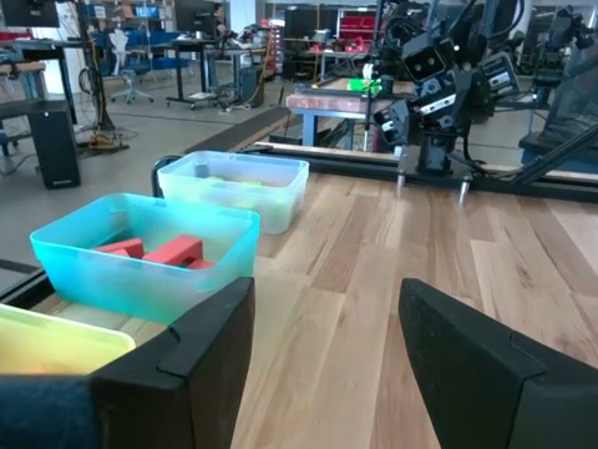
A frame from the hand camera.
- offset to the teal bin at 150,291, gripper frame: 5.3 inches left; 4.3 inches down; 7.9 inches forward
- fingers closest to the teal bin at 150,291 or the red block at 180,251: the teal bin
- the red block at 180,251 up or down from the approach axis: down
